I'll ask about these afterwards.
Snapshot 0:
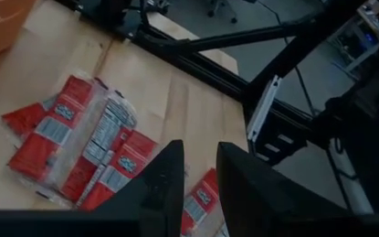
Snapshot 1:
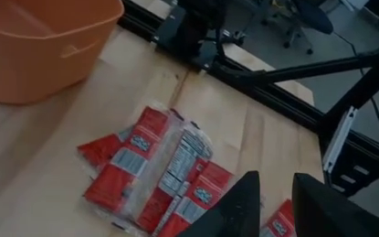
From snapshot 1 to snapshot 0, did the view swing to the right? yes
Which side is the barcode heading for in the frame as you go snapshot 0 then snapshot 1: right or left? right
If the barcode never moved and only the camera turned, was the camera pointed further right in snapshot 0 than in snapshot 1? yes
